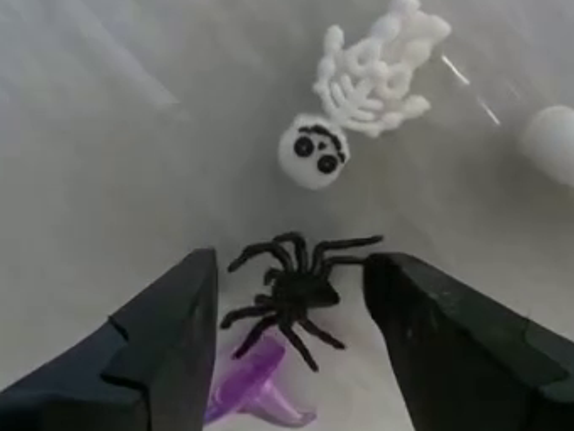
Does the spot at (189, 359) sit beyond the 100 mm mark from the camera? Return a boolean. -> False
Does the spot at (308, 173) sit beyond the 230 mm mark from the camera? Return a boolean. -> False
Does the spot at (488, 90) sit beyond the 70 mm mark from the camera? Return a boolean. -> True
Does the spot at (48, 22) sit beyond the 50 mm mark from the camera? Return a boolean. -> True
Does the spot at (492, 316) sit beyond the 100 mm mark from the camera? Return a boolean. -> False
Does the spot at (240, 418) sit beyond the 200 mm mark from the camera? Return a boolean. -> False
